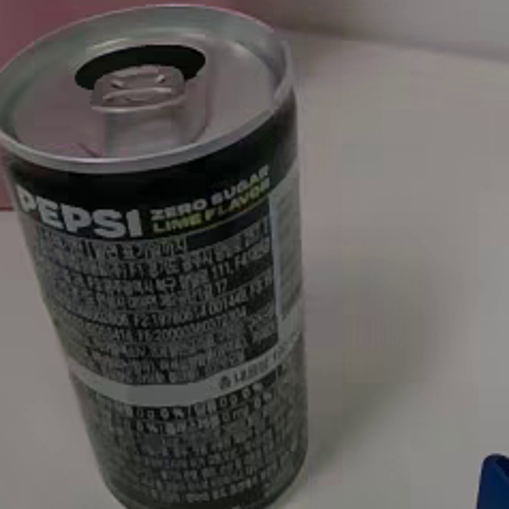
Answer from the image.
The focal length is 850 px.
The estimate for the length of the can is 111 millimeters.
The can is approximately 48 millimeters in width.
